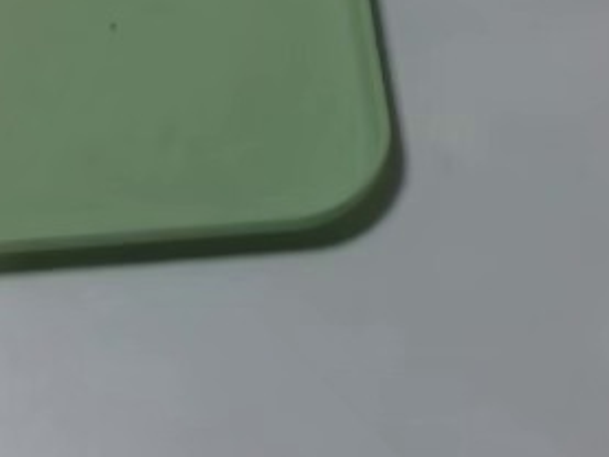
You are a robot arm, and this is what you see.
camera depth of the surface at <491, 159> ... 419 millimetres
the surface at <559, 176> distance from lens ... 416 millimetres
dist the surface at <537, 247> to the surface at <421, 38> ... 84 millimetres
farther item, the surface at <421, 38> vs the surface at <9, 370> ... the surface at <421, 38>
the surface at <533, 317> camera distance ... 393 millimetres
